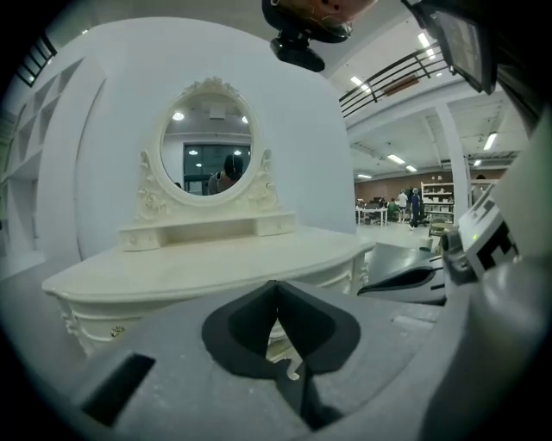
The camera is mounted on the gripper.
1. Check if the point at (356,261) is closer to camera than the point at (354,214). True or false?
True.
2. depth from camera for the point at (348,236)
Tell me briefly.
Roughly 43.6 cm.
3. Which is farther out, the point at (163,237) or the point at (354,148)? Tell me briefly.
The point at (354,148), by depth.
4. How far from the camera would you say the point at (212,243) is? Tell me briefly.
45.1 cm from the camera.
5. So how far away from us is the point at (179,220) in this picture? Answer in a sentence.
It's roughly 41.9 cm from the lens.
